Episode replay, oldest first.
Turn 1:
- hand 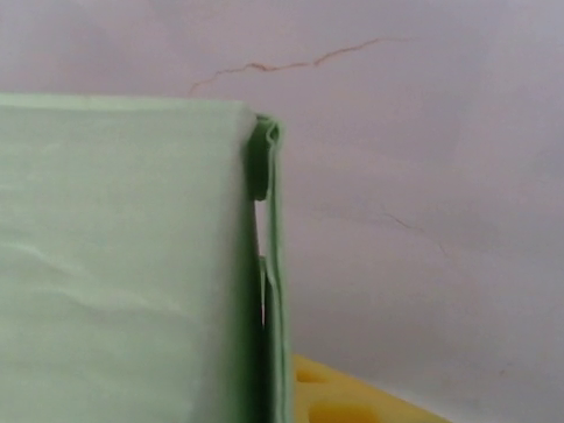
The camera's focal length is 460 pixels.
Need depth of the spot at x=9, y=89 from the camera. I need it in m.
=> 0.204 m
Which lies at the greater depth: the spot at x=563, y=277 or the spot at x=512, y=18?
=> The spot at x=512, y=18
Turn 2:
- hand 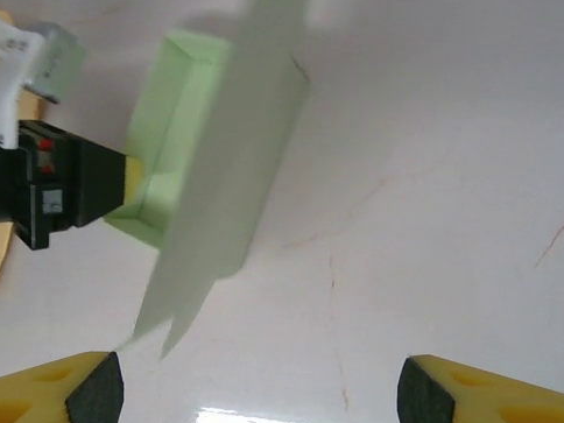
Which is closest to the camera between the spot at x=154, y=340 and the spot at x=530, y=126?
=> The spot at x=530, y=126
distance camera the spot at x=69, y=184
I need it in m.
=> 0.279 m
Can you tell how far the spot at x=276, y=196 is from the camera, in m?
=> 0.332 m
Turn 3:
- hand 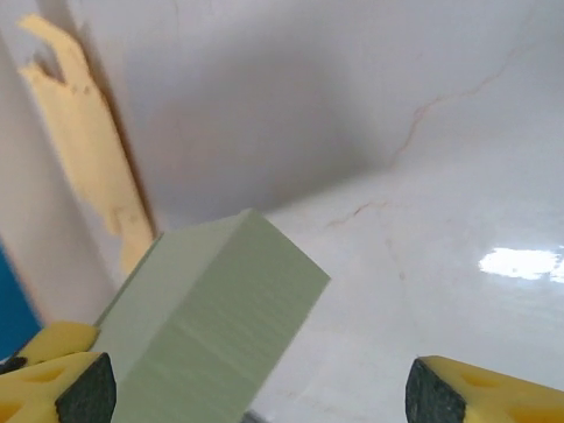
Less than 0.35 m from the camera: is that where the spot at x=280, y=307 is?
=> Yes
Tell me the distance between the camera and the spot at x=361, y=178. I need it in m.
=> 0.198 m
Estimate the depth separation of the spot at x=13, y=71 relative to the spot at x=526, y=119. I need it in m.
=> 0.590 m
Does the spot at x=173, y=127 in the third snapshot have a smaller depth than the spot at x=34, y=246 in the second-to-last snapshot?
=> No
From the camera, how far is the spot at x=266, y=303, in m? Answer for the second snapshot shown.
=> 0.329 m
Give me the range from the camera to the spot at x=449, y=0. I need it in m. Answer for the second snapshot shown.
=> 0.303 m
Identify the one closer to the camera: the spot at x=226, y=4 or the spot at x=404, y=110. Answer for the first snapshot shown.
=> The spot at x=404, y=110
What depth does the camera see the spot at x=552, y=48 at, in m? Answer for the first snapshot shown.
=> 0.153 m
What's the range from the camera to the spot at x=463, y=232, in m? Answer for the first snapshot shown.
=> 0.145 m
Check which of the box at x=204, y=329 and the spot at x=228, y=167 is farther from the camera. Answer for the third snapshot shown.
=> The spot at x=228, y=167
